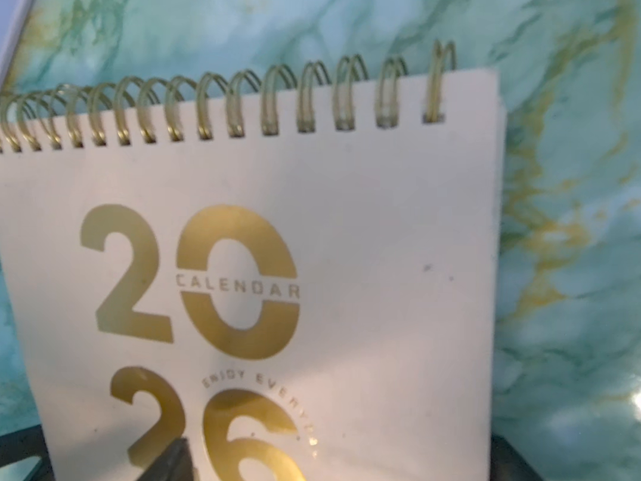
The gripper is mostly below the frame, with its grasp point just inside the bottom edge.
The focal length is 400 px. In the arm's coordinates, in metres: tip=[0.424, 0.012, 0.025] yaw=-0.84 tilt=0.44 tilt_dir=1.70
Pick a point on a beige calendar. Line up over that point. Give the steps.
Beige calendar: pixel (246, 231)
Where the gripper would land: (337, 442)
Gap right in the image: about -0.024 m
Gap up in the image: about 0.050 m
Image right, in the arm's axes = (cos(yaw), sin(yaw)) = (cos(-0.84), sin(-0.84)) = (0.667, -0.745)
Image up, in the arm's axes = (-sin(yaw), cos(yaw)) = (0.745, 0.667)
Move = gap right * image right + gap up * image up = -0.024 * (0.667, -0.745) + 0.050 * (0.745, 0.667) = (0.021, 0.051) m
Target = tip + move = (0.424, 0.012) + (0.021, 0.051) = (0.445, 0.063) m
Length of the move = sqrt(0.021^2 + 0.051^2) = 0.055 m
Lined up before the move (within 0.02 m)? 0.055 >= 0.02, so no
